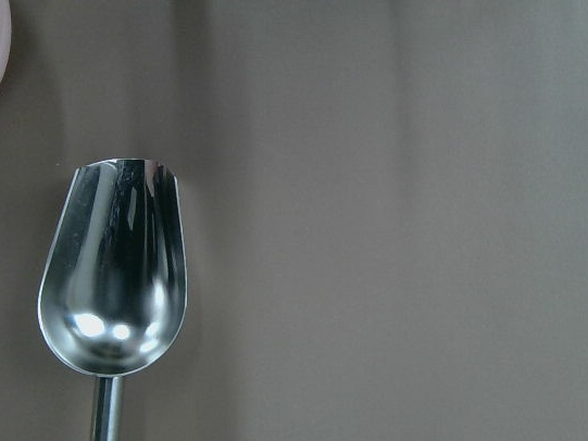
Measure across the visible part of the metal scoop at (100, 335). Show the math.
Actual size: about 8.6 cm
Edges: (38, 320), (165, 352)
Size in pixels = sqrt((165 - 38)^2 + (352 - 320)^2) = 131 px
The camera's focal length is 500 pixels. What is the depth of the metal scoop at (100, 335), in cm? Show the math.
Distance = focal length * actual size / size in pixels = 500 * 8.6 / 131 = 32.8 cm
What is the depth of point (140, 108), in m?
0.359
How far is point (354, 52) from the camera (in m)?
0.352
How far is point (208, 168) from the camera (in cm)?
36.1
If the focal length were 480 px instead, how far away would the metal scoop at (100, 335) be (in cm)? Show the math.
Distance = focal length * actual size / size in pixels = 480 * 8.6 / 131 = 31.5 cm
